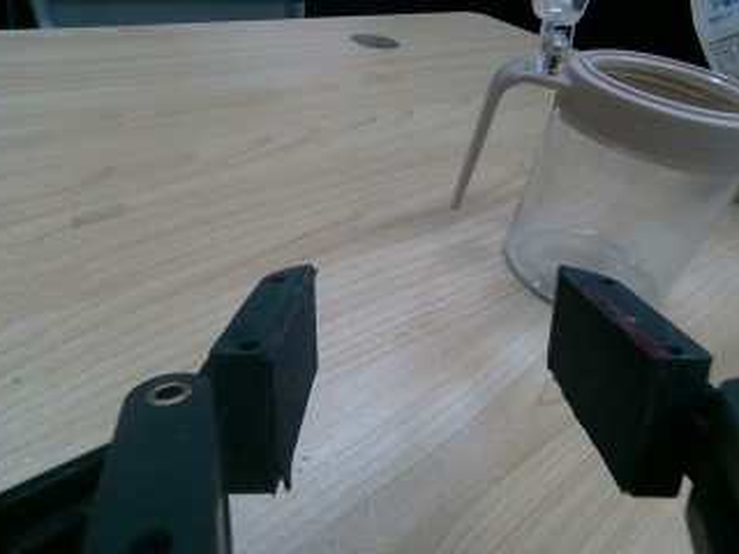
depth to the jar at (636,185): 0.179 m.
nearest to cam (the point at (479,455)|the point at (123,241)): The point at (479,455).
the point at (670,79) camera depth: 0.209 m.
Distance (the jar at (636,185), the point at (596,264)): 0.036 m.
the point at (680,529) camera range: 0.148 m.
closer to viewer the point at (132,79) vs the point at (596,264): The point at (596,264).
